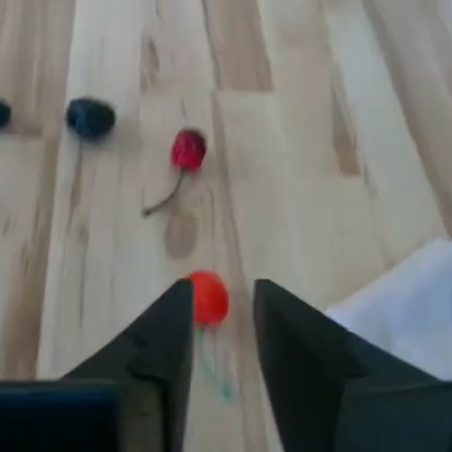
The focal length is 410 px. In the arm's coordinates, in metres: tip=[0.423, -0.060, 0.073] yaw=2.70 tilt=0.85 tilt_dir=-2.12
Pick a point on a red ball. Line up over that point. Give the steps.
Red ball: at (211, 299)
Where the gripper would land: (194, 361)
Gap right in the image ≈ 0.007 m
Gap up in the image ≈ 0.025 m
Image right, in the arm's axes = (cos(yaw), sin(yaw)) = (cos(2.70), sin(2.70)) = (-0.904, 0.427)
Image up, in the arm's axes = (-sin(yaw), cos(yaw)) = (-0.427, -0.904)
Move = gap right × image right + gap up × image up = 0.007 × (-0.904, 0.427) + 0.025 × (-0.427, -0.904) = (-0.017, -0.020) m
Goal = tip + move = (0.423, -0.060) + (-0.017, -0.020) = (0.406, -0.080) m
Distance to move = √((-0.017)² + (-0.020)²) = 0.026 m
Lined up already (within 0.02 m)? 0.026 ≥ 0.02, so no
